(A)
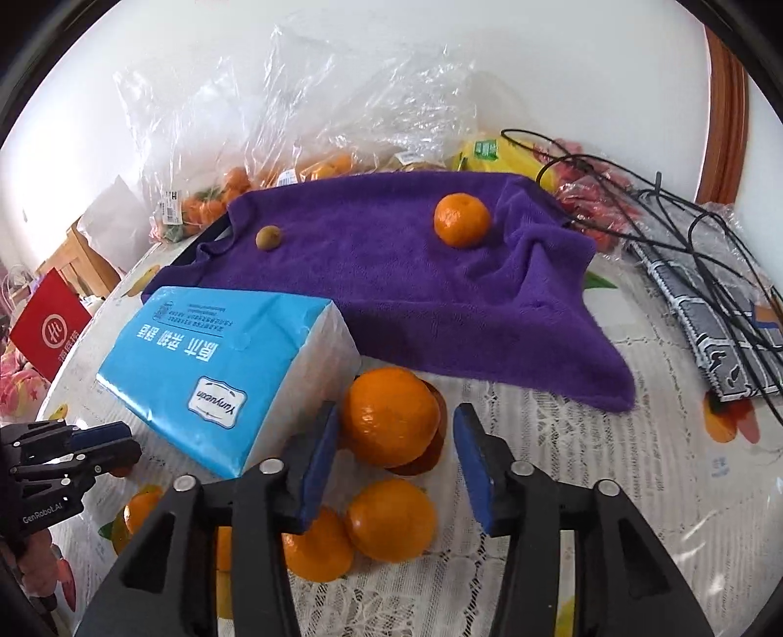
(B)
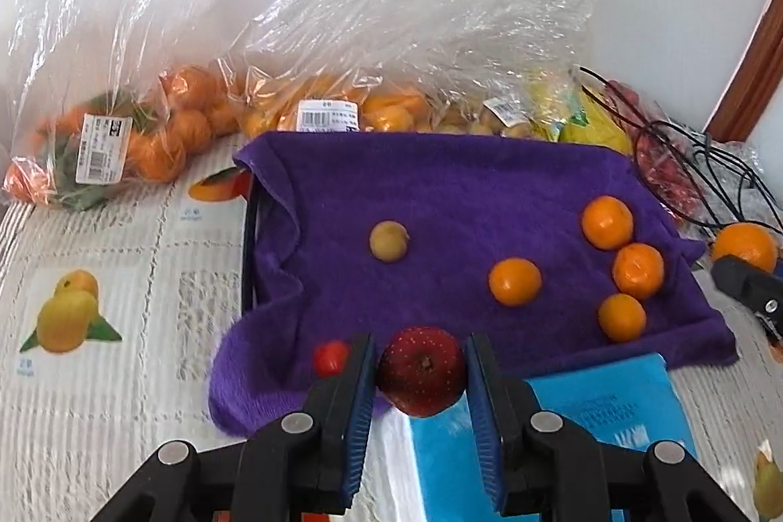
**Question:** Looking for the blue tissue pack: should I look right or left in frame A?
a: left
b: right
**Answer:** a

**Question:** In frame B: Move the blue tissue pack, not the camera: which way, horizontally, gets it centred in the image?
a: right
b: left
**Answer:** b

